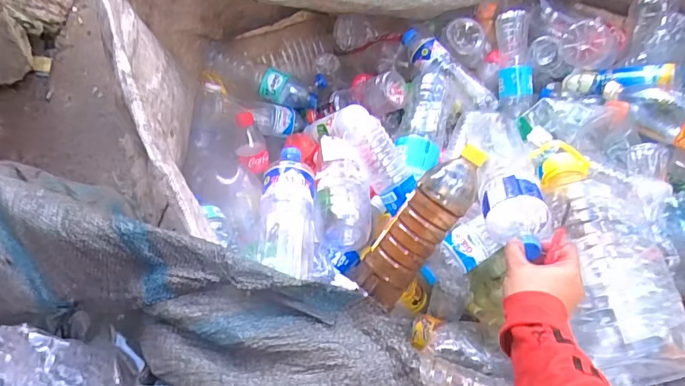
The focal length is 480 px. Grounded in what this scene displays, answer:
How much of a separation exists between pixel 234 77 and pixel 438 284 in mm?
516

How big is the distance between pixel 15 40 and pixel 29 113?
21.9cm

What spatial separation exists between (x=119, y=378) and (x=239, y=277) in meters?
0.224

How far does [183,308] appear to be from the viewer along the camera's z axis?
0.418m

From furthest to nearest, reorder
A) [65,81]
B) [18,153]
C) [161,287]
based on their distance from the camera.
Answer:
[65,81], [18,153], [161,287]

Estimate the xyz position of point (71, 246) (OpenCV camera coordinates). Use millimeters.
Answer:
(-260, 52, 458)

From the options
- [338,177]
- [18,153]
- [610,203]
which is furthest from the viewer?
[18,153]

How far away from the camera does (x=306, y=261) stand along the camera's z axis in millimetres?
646

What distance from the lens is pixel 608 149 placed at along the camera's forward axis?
809mm

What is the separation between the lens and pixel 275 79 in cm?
85.4

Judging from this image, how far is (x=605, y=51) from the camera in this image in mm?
768

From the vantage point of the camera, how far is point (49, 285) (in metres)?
0.491

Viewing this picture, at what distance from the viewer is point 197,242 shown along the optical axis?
426mm

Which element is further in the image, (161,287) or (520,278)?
(520,278)

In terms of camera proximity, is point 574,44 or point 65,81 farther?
point 65,81

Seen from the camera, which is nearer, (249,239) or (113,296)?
(113,296)

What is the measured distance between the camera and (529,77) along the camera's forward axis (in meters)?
0.838

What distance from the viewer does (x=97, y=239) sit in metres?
0.441

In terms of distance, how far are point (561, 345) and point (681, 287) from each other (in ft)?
1.328

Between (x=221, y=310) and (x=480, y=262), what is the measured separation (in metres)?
0.446

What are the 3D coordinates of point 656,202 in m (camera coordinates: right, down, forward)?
(0.432, 0.012, 0.656)

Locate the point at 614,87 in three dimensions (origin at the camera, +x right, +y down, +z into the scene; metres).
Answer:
(0.449, -0.173, 0.787)

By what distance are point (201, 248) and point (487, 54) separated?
27.49 inches
